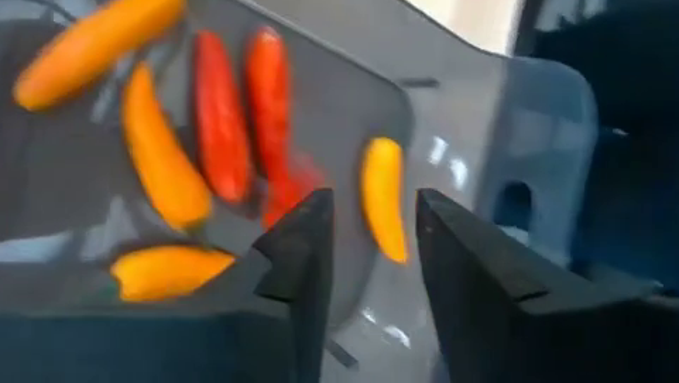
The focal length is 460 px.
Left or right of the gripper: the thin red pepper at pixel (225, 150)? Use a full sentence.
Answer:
To center on the thin red pepper at pixel (225, 150), the arm must translate left.
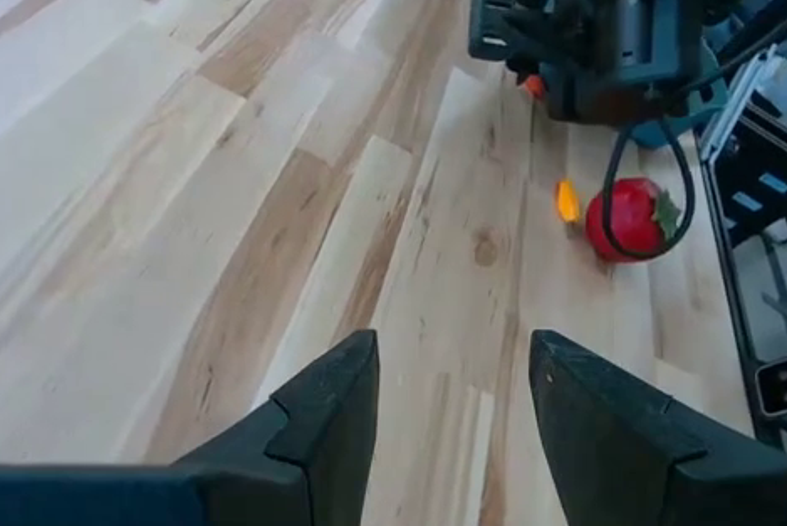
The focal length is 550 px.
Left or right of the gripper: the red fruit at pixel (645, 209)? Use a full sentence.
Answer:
To center on the red fruit at pixel (645, 209), the arm must translate right.
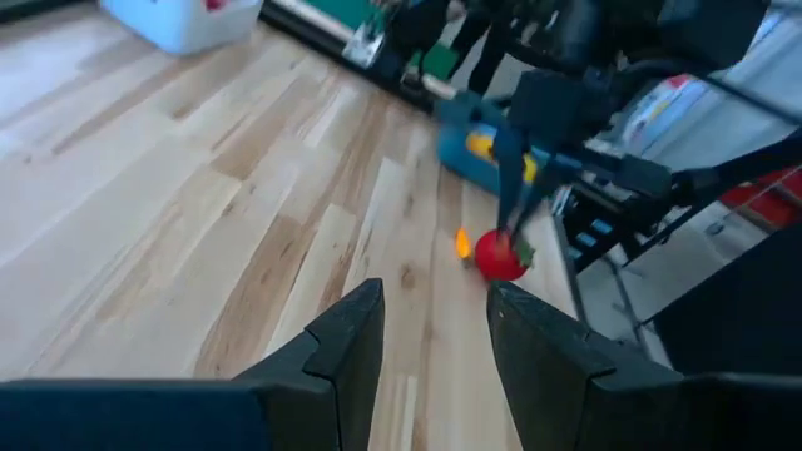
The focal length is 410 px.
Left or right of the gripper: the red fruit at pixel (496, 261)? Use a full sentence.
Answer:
To center on the red fruit at pixel (496, 261), the arm must translate right.
